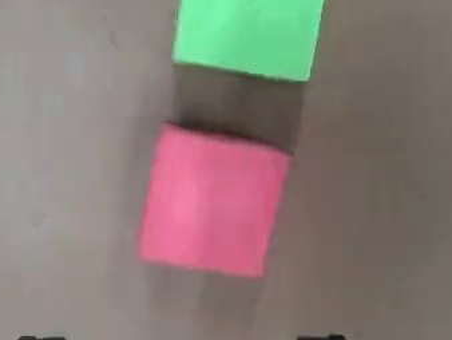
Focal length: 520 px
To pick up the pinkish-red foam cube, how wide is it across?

5.8 centimetres.

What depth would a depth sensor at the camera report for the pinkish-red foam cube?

23.2 centimetres.

